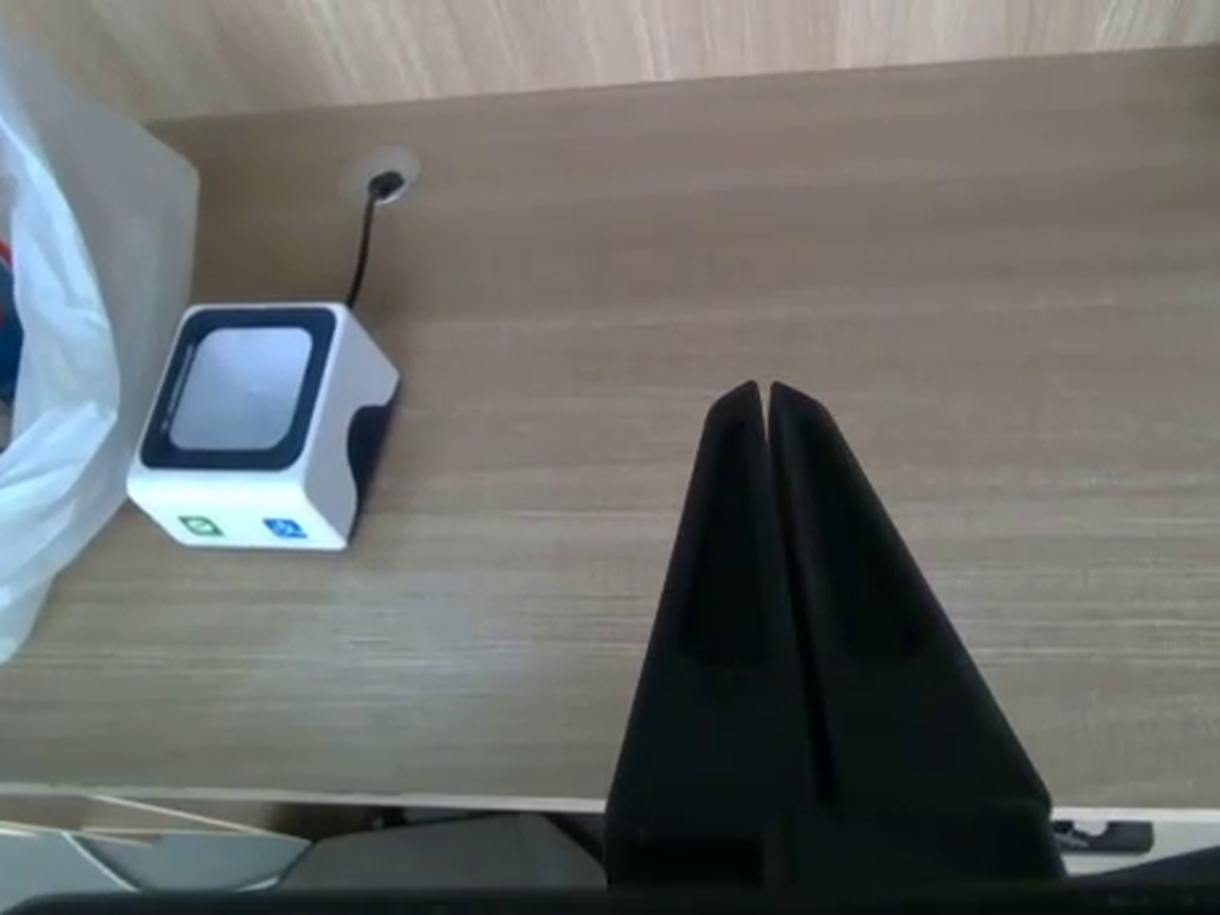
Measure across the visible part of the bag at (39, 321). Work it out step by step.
Real size: about 29.8 cm
Endpoints: (39, 57), (39, 606)
Size in the image = 606 - 57 = 549 px
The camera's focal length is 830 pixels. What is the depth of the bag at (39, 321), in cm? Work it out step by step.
Distance from the camera = focal length * real size / size in the image = 830 * 29.8 / 549 = 45.1 cm
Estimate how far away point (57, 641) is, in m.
0.413
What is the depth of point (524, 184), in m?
0.560
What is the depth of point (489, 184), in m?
0.563
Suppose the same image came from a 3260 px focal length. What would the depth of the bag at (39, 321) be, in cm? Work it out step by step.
Distance from the camera = focal length * real size / size in the image = 3260 * 29.8 / 549 = 177.0 cm
